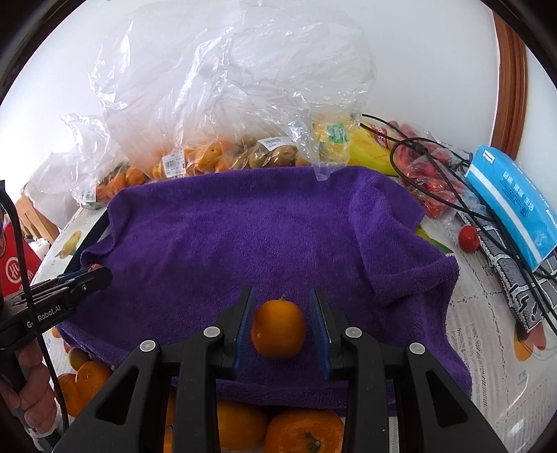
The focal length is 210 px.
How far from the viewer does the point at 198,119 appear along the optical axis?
0.23 metres

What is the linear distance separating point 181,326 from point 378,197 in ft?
0.62

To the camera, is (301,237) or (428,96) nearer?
(301,237)

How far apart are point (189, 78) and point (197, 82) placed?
1.1cm

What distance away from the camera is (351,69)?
0.13 metres

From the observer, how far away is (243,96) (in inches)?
7.62

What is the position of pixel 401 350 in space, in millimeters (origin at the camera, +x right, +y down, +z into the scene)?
(48, 46, 68)

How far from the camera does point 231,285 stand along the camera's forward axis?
160 millimetres

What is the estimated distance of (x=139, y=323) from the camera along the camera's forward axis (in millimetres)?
138

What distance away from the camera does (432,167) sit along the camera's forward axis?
0.20 meters

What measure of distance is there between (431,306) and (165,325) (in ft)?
0.61

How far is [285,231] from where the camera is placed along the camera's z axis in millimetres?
196

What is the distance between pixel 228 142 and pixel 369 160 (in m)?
0.19

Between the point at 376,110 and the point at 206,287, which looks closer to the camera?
the point at 206,287

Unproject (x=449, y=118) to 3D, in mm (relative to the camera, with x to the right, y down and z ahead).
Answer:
(334, -237, 281)

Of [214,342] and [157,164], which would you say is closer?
[214,342]

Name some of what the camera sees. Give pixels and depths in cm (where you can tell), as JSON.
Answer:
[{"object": "purple towel", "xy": [244, 227], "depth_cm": 20.6}, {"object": "blue packet", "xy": [512, 206]}, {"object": "bag", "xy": [435, 185], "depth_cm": 18.9}, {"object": "orange", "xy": [277, 329], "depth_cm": 10.5}]

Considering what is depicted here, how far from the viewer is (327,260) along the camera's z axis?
0.549ft
